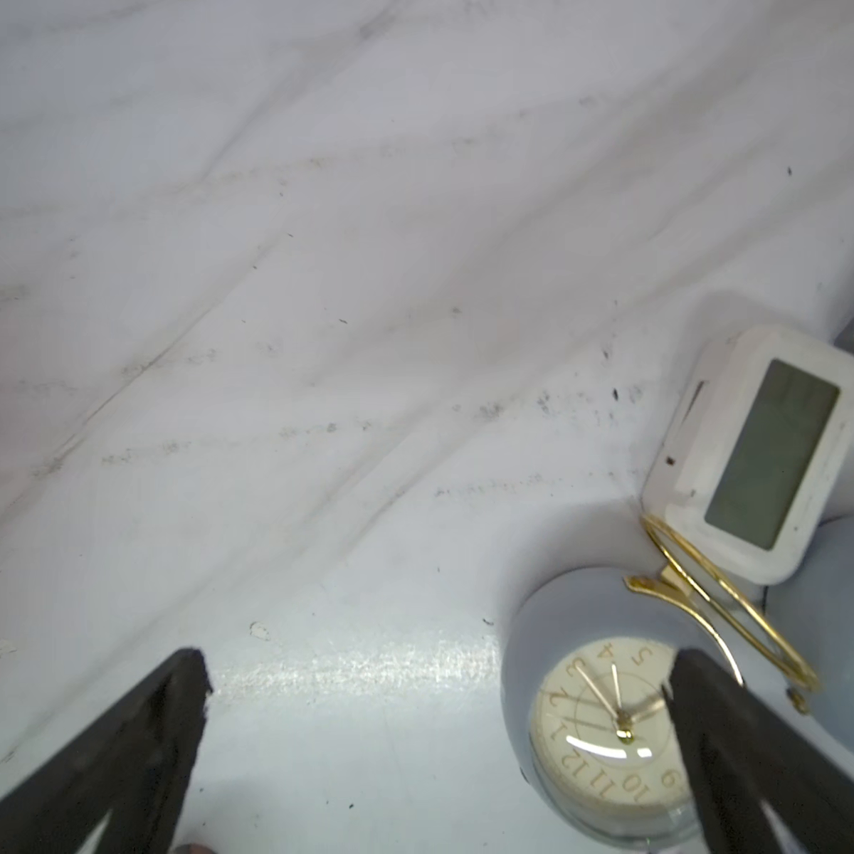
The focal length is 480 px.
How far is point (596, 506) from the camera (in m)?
0.221
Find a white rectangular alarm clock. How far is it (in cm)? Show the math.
Pixel: (776, 398)
Endpoints: (708, 557), (802, 334)
Span in pixels = √((802 − 708)² + (557 − 334)²) = 242 px
Actual span ≈ 8.8 cm
Distance from the camera = focal length × actual span ÷ span in pixels = 480 × 8.8 ÷ 242 = 17.5 cm
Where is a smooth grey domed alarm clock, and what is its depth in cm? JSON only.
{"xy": [596, 638], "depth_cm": 16.9}
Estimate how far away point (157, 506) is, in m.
0.240
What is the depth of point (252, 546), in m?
0.235
